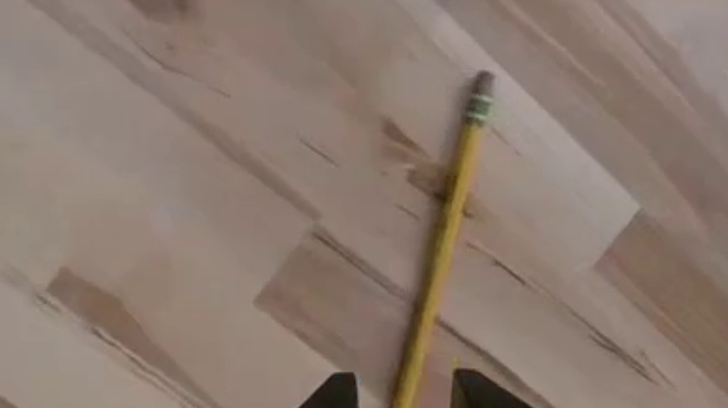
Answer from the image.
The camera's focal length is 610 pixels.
Is the yellow pencil at (479, 99) less than 10 in from the gripper's fingertips?
Yes
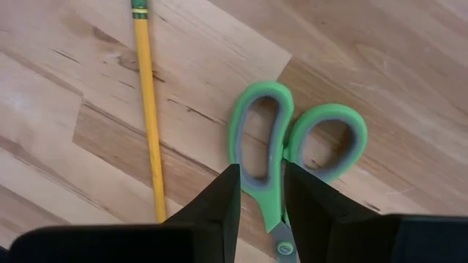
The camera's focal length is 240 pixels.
Is the green-handled scissors at (264, 189) less than 1 in from the gripper's fingertips?
No
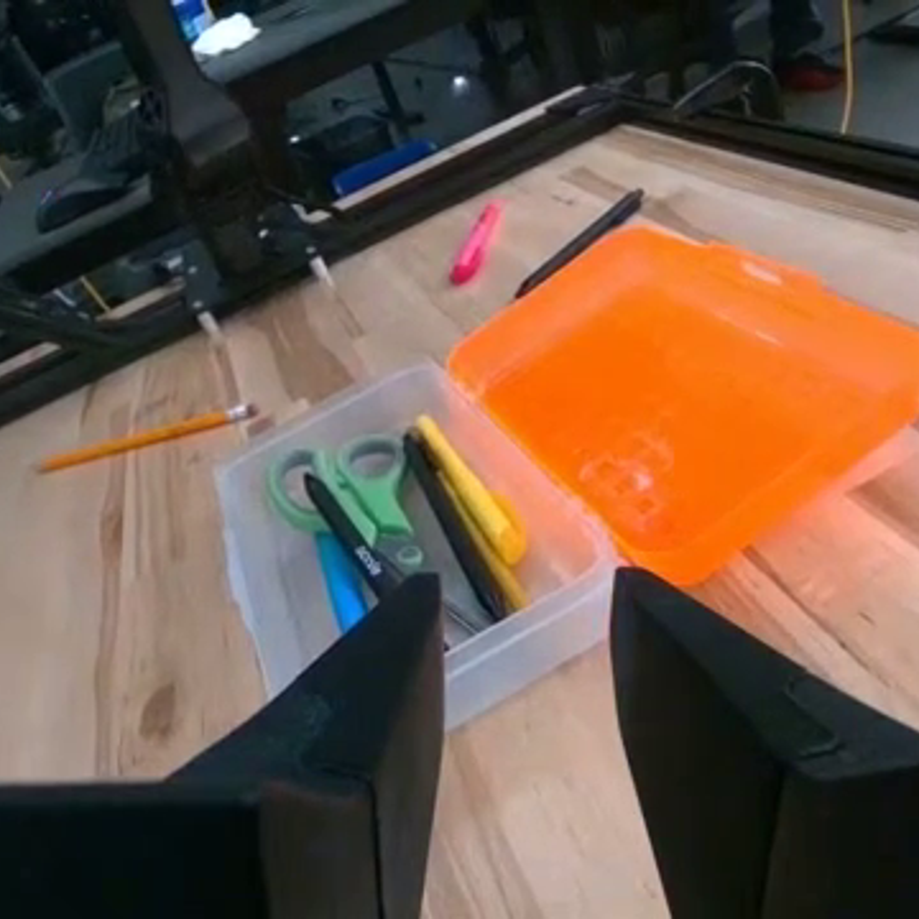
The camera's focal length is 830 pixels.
Is the lid at (687, 379) less than 20 in from the gripper's fingertips?
Yes
